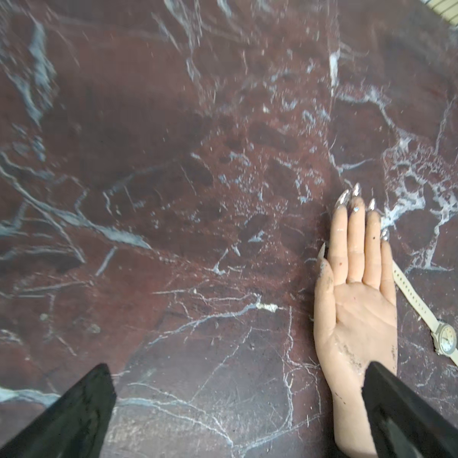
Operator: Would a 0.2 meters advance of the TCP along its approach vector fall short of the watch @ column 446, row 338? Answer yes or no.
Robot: No
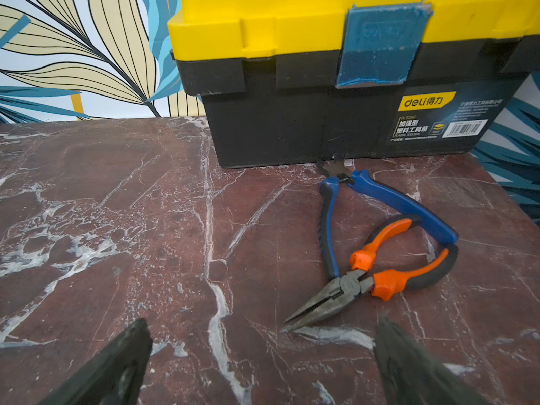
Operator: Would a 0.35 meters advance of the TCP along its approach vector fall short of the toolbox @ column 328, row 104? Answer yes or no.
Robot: No
